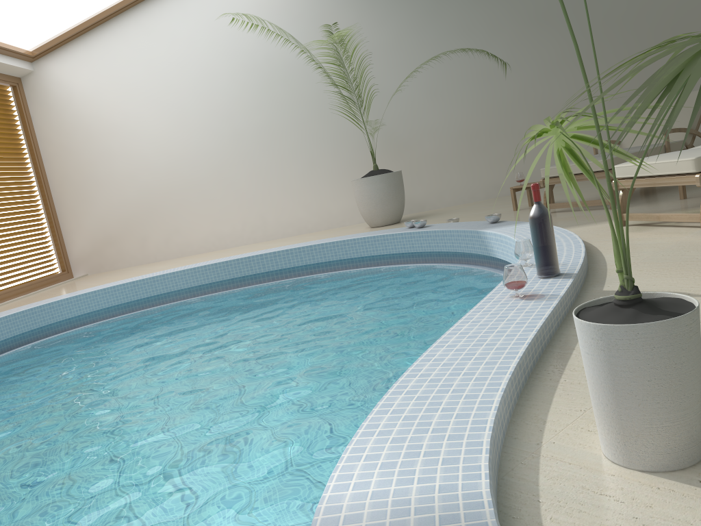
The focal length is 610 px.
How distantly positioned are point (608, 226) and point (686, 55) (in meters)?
3.70

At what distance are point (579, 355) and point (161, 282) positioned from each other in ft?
17.2

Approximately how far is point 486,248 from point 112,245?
632 centimetres

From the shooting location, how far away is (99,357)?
460 centimetres

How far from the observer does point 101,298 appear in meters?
6.20

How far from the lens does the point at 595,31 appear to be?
26.7 ft

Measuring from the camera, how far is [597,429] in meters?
1.36

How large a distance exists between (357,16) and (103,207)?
4.62m

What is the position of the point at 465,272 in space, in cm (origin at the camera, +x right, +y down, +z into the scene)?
(96, 8, 506)

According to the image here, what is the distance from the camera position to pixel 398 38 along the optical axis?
834 cm

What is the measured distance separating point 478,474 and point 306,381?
6.29 feet

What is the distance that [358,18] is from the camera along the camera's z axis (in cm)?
834

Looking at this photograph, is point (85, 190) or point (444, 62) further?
point (85, 190)

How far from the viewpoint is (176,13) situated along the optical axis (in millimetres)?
8513

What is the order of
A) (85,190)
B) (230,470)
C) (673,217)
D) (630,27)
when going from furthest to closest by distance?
(85,190) → (630,27) → (673,217) → (230,470)

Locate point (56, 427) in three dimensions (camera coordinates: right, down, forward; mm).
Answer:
(-1523, 849, 3145)

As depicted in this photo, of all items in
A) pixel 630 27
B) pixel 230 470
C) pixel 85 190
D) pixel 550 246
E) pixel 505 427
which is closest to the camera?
pixel 505 427

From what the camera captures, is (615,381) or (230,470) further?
(230,470)

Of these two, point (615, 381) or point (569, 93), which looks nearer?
point (615, 381)

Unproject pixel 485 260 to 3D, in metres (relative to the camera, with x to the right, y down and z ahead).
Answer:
(1.15, -0.02, 5.14)

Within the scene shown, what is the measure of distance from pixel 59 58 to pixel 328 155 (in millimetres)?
4125

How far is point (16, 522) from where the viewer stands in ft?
7.12

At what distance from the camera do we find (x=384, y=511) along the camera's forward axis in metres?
1.16
